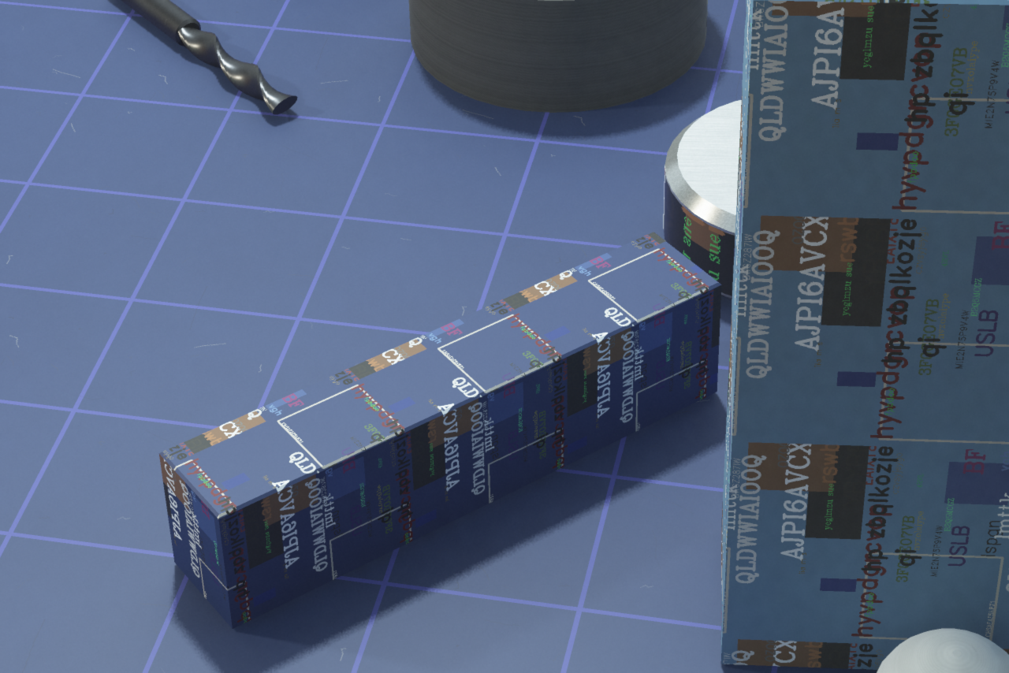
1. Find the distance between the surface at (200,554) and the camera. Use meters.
0.720 metres
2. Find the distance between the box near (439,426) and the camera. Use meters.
0.730 metres
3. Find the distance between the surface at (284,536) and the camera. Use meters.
0.715 metres
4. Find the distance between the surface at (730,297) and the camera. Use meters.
0.833 metres
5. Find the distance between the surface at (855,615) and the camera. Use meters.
0.692 metres
